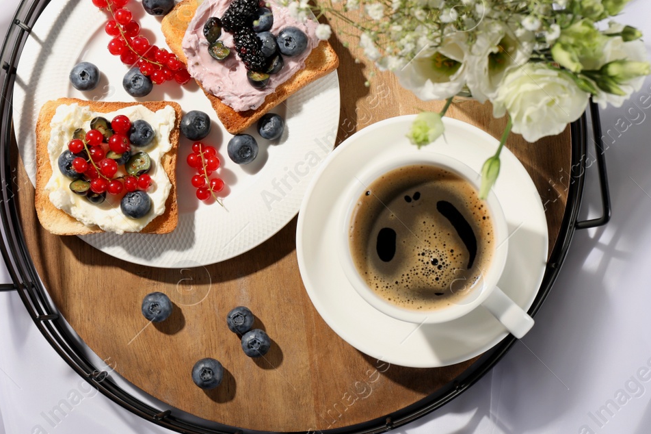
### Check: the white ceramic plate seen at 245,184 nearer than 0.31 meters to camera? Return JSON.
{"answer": false}

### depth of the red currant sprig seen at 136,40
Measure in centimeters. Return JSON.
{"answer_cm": 49.3}

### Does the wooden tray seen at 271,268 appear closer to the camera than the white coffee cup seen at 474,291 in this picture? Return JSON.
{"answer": false}

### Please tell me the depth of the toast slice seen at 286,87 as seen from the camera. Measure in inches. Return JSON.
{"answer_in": 19.0}

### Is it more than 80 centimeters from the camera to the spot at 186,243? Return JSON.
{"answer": false}

